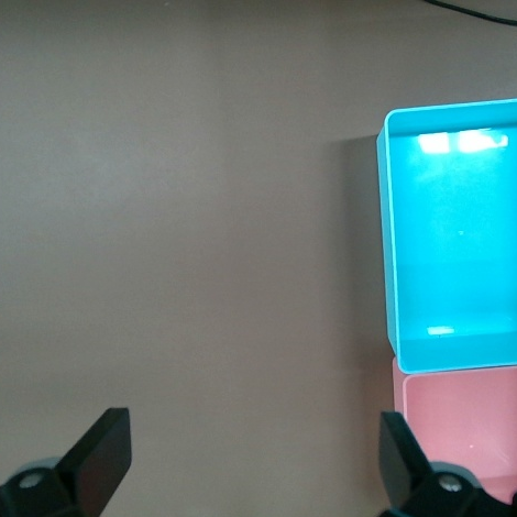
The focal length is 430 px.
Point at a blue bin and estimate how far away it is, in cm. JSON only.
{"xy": [485, 182], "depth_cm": 59.5}
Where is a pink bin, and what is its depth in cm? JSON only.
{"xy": [515, 424], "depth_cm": 63.2}
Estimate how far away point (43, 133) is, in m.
0.597
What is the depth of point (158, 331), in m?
0.628
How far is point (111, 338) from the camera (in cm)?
63.0
